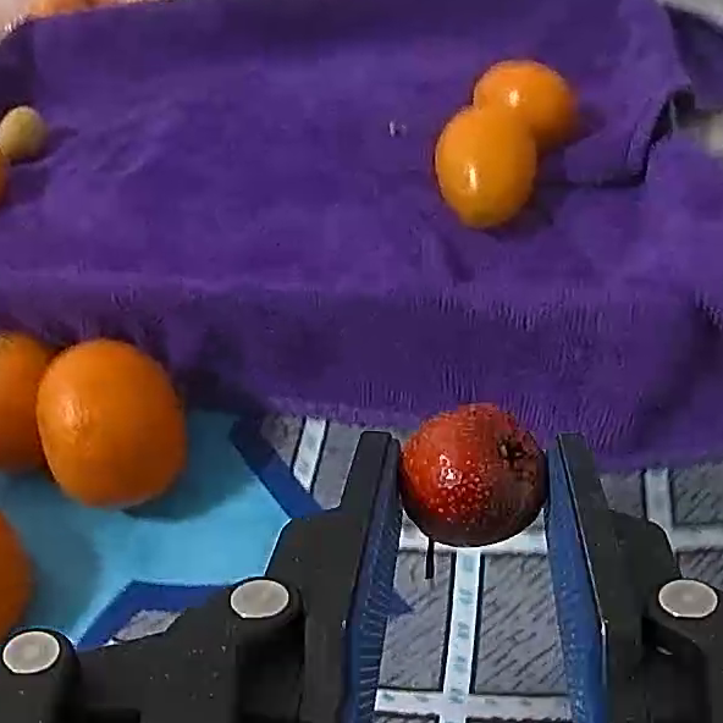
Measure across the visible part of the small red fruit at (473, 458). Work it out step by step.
Actual size ≈ 2.2 cm
Opposite edges: (473, 404), (473, 546)
Size in the image = 546 - 404 = 142 px
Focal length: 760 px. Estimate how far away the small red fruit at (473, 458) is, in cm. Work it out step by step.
Depth = focal length × actual size / size in the image = 760 × 2.2 / 142 = 11.8 cm
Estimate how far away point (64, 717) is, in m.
0.058
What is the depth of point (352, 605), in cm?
7.9
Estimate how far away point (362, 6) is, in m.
0.327
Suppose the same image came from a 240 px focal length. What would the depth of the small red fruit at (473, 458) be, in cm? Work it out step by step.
Depth = focal length × actual size / size in the image = 240 × 2.2 / 142 = 3.7 cm
